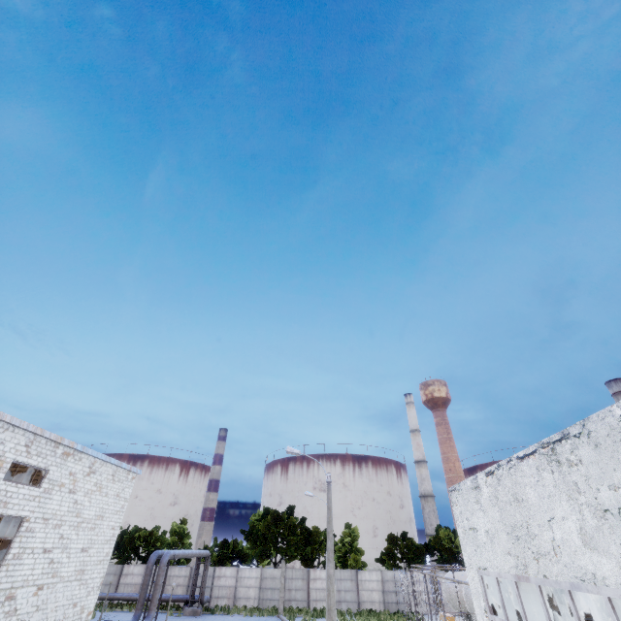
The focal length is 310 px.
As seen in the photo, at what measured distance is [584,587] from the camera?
6.73 m

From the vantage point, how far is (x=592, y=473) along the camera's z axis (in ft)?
21.1

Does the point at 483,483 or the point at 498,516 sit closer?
the point at 498,516

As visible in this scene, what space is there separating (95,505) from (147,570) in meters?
7.07

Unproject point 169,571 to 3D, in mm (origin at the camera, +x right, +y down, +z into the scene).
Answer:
(-17363, 32042, 38188)

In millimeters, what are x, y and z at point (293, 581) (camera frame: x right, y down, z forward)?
(-2029, 32399, 37094)

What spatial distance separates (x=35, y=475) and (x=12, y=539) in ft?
12.3

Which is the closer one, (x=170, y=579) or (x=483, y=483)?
(x=483, y=483)

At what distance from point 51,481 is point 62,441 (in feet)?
8.19

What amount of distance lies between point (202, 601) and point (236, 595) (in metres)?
5.29

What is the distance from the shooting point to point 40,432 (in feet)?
62.8

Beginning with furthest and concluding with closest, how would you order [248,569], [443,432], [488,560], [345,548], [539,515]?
[443,432] > [345,548] > [248,569] > [488,560] > [539,515]

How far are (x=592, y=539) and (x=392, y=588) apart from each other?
135ft

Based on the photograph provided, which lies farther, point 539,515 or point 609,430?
point 539,515

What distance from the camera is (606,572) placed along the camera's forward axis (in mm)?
6141

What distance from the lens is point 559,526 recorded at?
24.2 ft

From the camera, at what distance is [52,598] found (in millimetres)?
20125

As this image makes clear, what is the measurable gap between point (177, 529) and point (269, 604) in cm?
1576

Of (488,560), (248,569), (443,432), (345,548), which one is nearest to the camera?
(488,560)

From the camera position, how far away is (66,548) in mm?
21234

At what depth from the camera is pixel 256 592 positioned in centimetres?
3675

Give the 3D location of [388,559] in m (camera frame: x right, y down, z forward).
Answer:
(9.80, 31.24, 38.97)

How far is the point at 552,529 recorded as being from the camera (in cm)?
762
